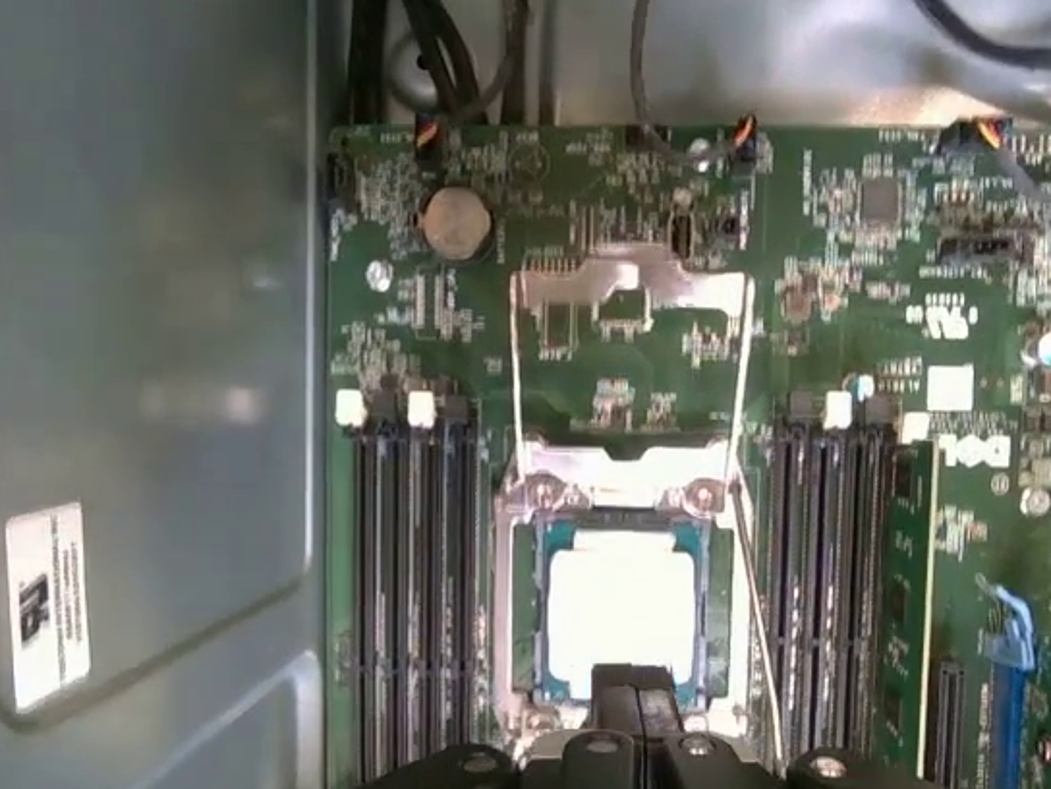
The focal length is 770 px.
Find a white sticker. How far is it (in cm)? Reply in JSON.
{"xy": [43, 542], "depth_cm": 11.8}
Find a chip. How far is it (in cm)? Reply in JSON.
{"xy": [881, 194], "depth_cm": 21.9}
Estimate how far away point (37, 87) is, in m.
0.107
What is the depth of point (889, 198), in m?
0.219
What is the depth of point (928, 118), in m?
0.231
